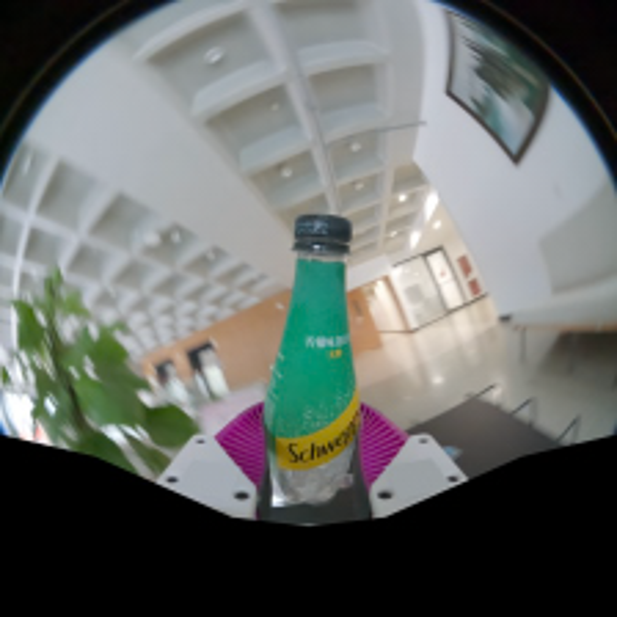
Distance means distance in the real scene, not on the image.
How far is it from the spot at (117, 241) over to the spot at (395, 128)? ~13.9 feet
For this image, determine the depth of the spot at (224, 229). Around 11.4 feet.
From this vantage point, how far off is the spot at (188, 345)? I'd say 28.0 feet.
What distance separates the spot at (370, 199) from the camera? It's roughly 14.1 feet from the lens.
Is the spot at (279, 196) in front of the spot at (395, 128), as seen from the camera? no
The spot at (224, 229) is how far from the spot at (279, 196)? 3.3 feet
